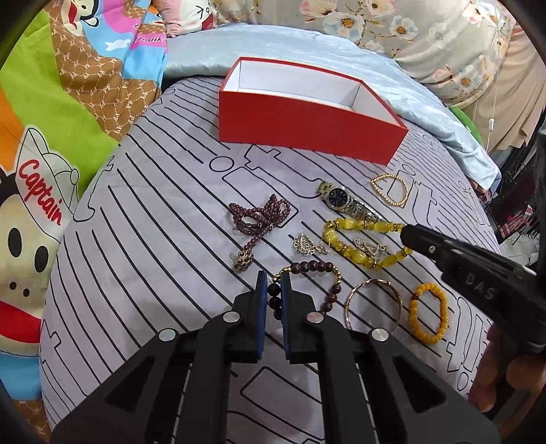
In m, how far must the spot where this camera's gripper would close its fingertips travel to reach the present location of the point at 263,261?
0.03

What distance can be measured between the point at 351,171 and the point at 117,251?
255mm

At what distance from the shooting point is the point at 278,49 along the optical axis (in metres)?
0.44

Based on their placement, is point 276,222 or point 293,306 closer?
point 293,306

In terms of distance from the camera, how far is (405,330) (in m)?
0.14

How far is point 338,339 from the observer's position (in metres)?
0.06

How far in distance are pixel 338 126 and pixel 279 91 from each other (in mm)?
189

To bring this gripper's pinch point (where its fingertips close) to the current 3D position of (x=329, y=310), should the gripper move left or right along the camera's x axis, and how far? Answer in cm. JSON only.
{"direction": "right", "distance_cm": 4.4}

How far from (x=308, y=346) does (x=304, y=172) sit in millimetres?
183

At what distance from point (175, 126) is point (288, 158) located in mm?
153

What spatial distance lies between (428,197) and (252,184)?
25.0 cm

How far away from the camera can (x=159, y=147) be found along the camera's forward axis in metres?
0.21

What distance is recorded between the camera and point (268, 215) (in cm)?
17.7

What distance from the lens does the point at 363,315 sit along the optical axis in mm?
147

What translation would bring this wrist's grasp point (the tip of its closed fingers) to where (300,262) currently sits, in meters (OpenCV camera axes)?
(0.022, -0.002, 0.034)

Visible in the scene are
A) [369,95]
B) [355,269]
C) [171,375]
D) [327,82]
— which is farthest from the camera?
[327,82]

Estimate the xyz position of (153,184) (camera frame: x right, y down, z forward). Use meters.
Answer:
(-0.117, -0.037, 0.179)

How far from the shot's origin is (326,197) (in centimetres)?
19.8

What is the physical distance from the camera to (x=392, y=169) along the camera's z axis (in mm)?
255

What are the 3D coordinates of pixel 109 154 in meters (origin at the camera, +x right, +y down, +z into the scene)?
(-0.211, -0.087, 0.199)

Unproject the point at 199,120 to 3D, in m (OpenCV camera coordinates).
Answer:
(-0.098, -0.136, 0.246)

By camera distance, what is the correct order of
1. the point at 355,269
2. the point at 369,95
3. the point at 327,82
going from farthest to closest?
the point at 327,82
the point at 369,95
the point at 355,269

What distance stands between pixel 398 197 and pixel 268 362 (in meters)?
0.23

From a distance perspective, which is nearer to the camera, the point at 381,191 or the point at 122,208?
the point at 122,208

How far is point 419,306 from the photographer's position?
0.510ft

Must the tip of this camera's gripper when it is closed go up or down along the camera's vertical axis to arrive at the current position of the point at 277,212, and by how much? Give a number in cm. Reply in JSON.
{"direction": "up", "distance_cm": 4.3}

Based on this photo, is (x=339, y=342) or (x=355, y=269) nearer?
(x=339, y=342)
